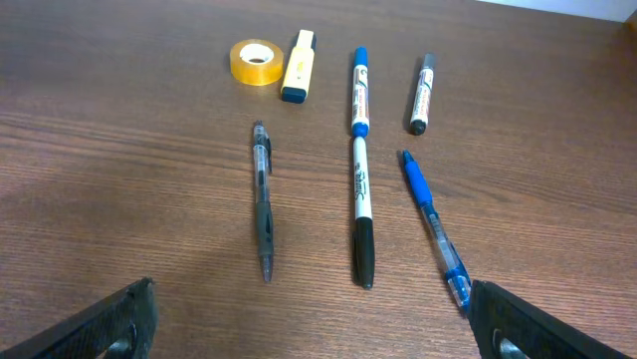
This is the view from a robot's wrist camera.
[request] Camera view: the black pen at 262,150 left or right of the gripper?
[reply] left
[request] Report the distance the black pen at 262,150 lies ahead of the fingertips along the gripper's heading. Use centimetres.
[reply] approx. 18.1 cm
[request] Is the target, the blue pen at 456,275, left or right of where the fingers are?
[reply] right
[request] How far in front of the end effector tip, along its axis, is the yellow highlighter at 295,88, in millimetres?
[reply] approx. 248 mm
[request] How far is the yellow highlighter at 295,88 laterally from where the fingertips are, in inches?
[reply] left 0.8 in
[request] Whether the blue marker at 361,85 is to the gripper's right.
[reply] yes
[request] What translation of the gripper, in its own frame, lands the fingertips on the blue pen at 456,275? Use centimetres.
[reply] right 9.5 cm; down 7.9 cm; forward 10.0 cm
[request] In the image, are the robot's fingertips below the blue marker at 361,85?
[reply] yes
